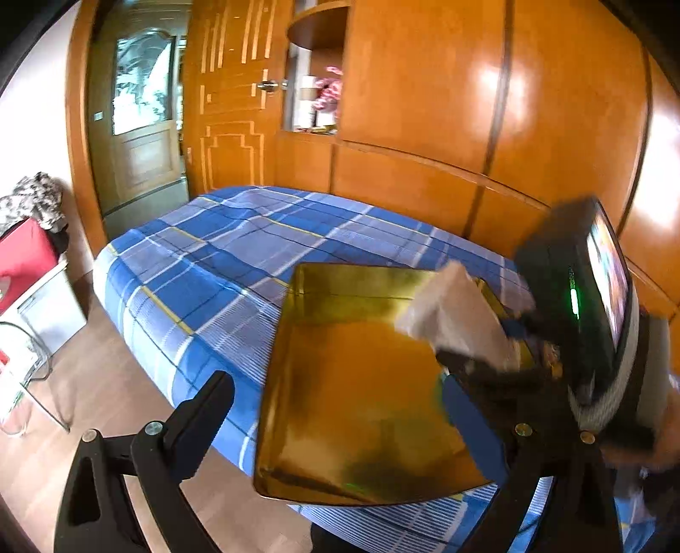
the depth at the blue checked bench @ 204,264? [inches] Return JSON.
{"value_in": 15.6}

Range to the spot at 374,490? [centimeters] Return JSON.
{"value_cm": 17.6}

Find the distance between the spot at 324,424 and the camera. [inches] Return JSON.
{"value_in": 8.8}

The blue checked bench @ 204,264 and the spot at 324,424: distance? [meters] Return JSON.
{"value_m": 0.324}

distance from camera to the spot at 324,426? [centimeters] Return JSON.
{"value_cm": 22.2}

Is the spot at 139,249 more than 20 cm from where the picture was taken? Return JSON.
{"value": true}

